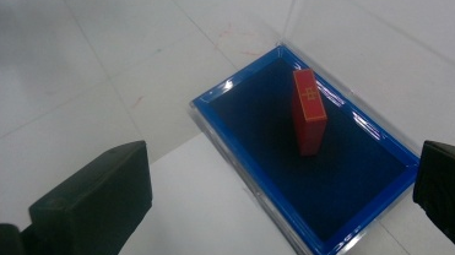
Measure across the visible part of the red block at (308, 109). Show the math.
Real size ≈ 5.0 cm
Edge pixels: (302, 69), (316, 154)
Apparent size = √((316 - 302)² + (154 - 69)²) = 86 px
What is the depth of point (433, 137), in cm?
17.7
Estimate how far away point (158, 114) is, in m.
0.207
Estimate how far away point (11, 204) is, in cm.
18.3
